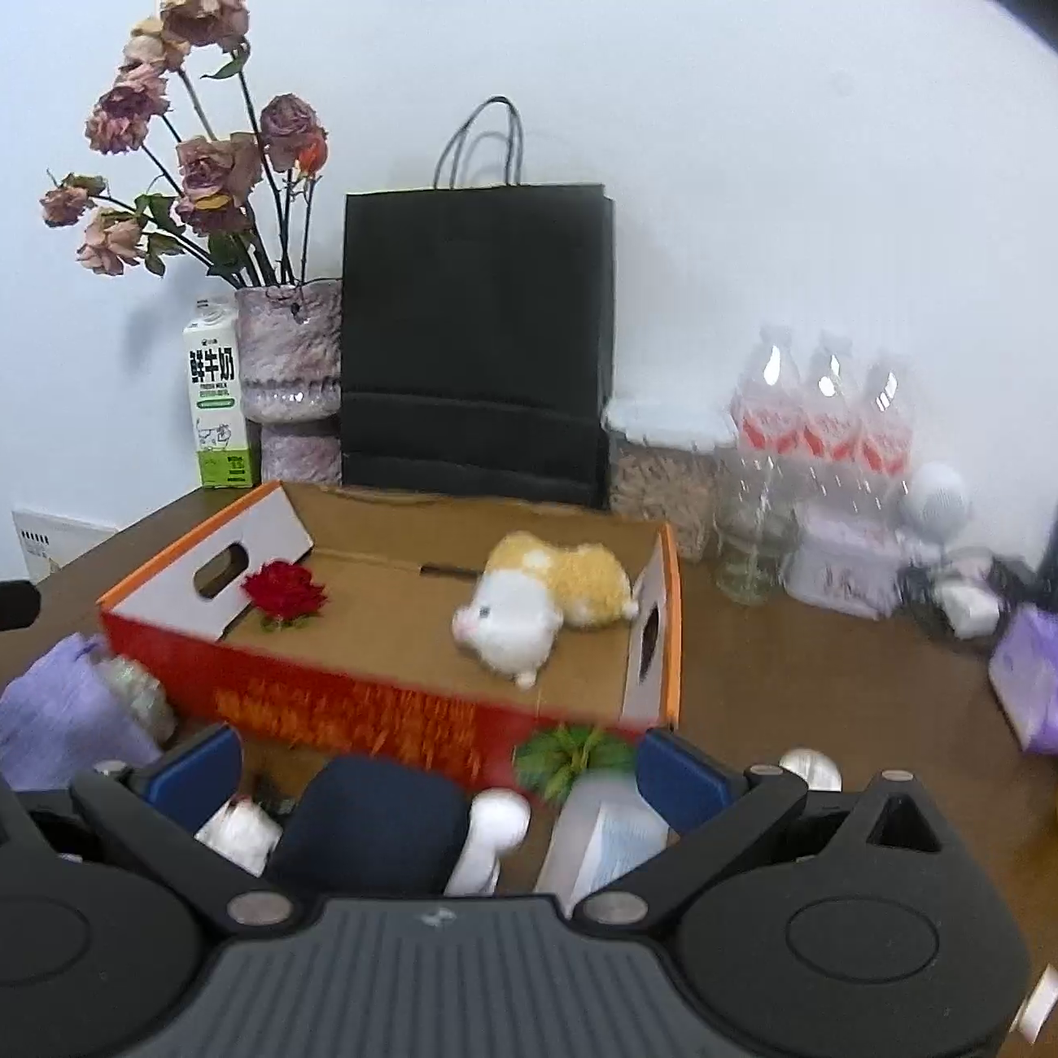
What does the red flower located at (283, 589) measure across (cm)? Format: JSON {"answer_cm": 4.6}
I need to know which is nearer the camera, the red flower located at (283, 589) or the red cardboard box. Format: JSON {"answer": "red cardboard box"}
